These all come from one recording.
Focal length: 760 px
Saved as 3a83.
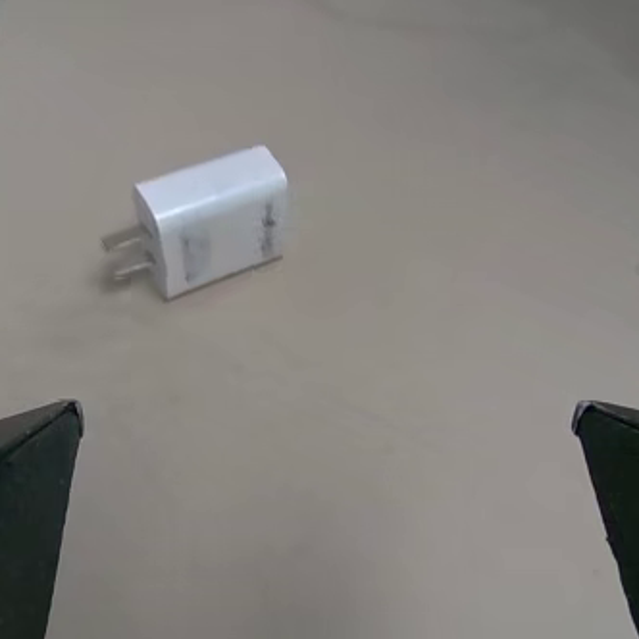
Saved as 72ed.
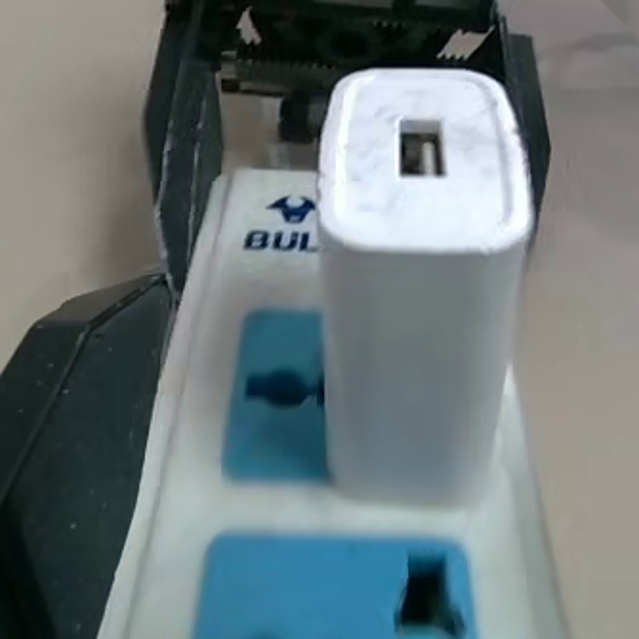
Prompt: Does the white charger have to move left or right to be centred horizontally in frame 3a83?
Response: Right

